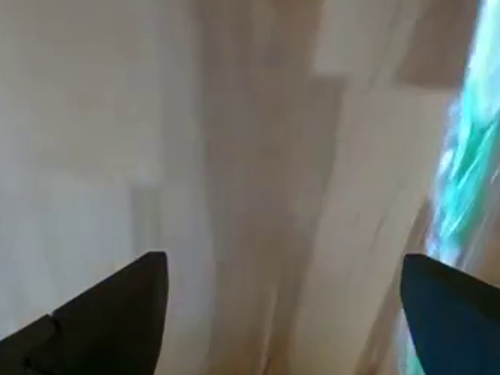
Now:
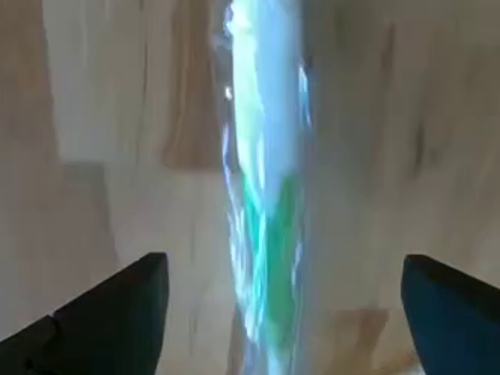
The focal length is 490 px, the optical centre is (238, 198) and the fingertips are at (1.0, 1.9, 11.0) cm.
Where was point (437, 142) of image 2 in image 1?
out of view
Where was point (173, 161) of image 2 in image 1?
[406, 76]
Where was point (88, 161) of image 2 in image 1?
[336, 73]
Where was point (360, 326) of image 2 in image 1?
out of view
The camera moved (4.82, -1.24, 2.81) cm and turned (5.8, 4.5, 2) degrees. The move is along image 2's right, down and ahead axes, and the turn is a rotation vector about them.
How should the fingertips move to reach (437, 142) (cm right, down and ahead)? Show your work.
Match in image 1: out of view, so can't triangulate
Estimated depth ≈ 10.6 cm
Right of the camera = (x − centre x) × depth / focal length = (437 − 238) × 10.6 / 490 = 4.3 cm
Down from the camera = (y − centre y) × depth / focal length = (142 − 198) × 10.6 / 490 = -1.2 cm
Offset = (right, down, depth) − fingertips = (4.3, -1.2, 10.6) − (1.0, 1.9, 11.0) = (3.3, -3.1, -0.4) cm
Is that point where the fingertips would close? no
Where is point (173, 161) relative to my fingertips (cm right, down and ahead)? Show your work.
Match in image 1: (406, 76)
Lens distortion: small
Corrected for the turn = (406, 76) rotated by (-5.8, -4.5, -2) degrees = (358, 125)
Disparity in x = 358 − 173 = 185 px
Pixels from centre = 358 − 238 = 120 px
Depth = (focal length × move right − pixels from centre × move ahead) / disparity = (490 × 4.82 − 120 × 2.81) / 185 = (2361.8 − 337.2) / 185 = 2024.6 / 185 = 10.9 cm
Right of the camera = (x − centre x) × depth / focal length = (173 − 238) × 10.9 / 490 = -1.4 cm
Down from the camera = (y − centre y) × depth / focal length = (161 − 198) × 10.9 / 490 = -0.8 cm
Offset = (right, down, depth) − fingertips = (-1.4, -0.8, 10.9) − (1.0, 1.9, 11.0) = (-2.4, -2.7, -0.1) cm
Is that point where the fingertips would close? no
